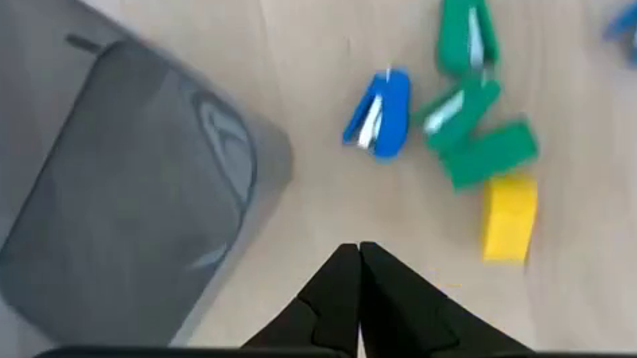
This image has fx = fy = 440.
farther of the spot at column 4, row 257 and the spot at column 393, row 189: the spot at column 4, row 257
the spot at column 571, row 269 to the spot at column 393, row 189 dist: 8.9 cm
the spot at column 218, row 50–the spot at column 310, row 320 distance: 18.5 cm
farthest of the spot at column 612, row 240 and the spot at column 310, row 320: the spot at column 612, row 240
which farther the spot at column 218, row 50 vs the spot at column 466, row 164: the spot at column 218, row 50
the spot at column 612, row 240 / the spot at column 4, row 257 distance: 32.5 cm
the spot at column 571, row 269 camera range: 19.8 cm
